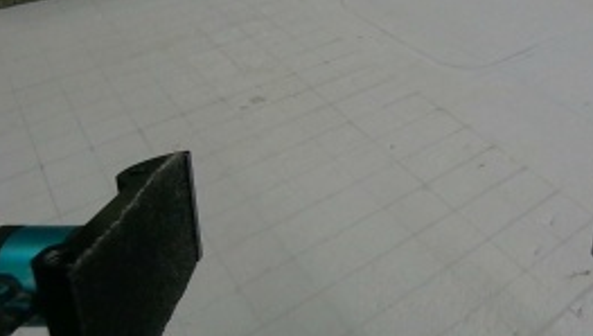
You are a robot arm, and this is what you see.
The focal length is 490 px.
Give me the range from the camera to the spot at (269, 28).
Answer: The depth is 0.345 m.
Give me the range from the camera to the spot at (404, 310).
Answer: The depth is 0.177 m.
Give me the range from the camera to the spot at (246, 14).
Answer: The depth is 0.362 m.
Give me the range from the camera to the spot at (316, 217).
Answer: The depth is 0.212 m.
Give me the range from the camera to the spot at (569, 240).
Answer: The depth is 0.193 m.
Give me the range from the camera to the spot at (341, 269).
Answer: The depth is 0.192 m.
